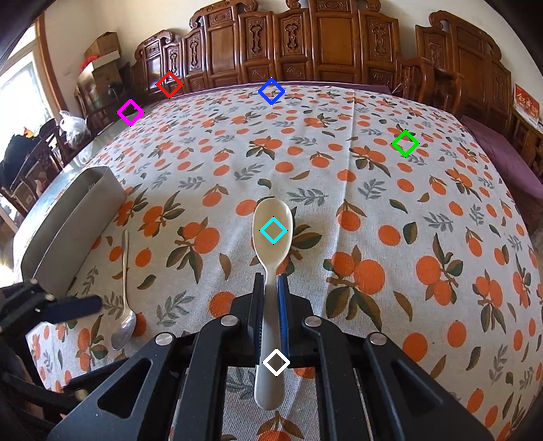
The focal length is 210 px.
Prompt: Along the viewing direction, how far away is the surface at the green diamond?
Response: 25.0cm

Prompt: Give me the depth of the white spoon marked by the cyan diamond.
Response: 15.8cm

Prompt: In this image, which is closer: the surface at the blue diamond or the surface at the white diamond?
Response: the surface at the white diamond

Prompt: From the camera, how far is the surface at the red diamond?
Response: 126.6cm

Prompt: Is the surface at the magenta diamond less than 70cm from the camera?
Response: no

